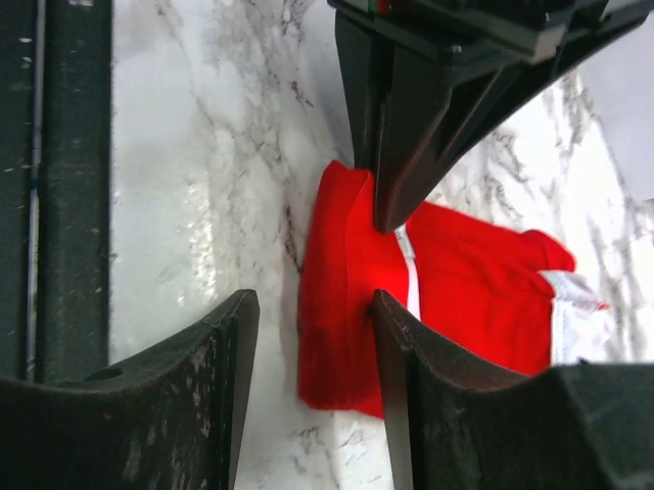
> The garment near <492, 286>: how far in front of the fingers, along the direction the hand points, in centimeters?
2.7 cm forward.
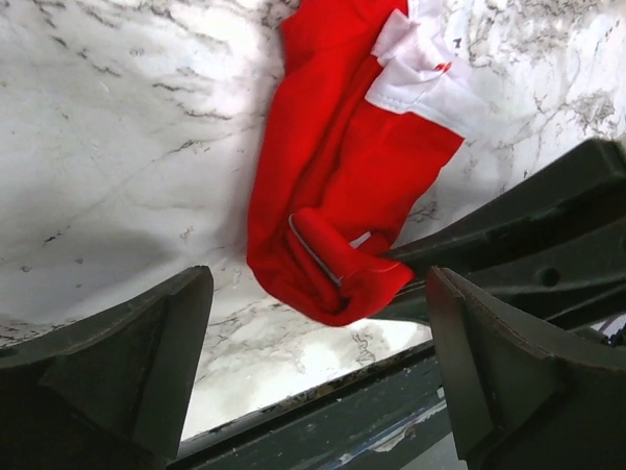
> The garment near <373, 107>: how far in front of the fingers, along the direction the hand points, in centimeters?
6.5 cm forward.
